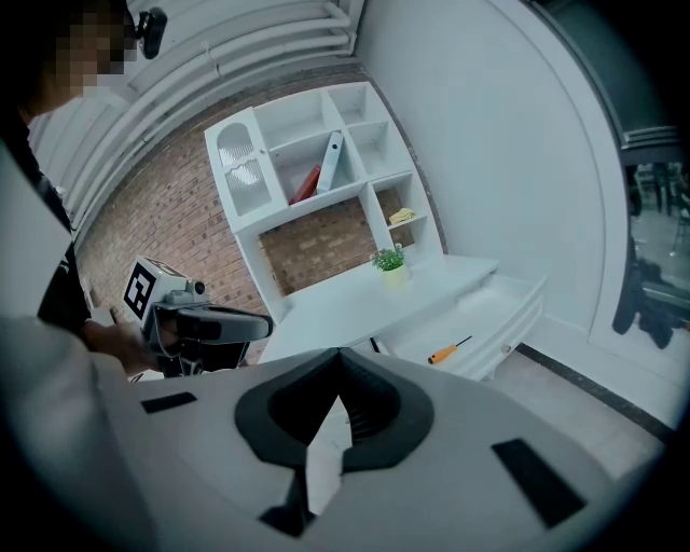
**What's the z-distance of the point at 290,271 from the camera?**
105.5 cm

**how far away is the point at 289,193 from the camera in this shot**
91.3 cm

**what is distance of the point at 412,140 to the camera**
99.5 cm

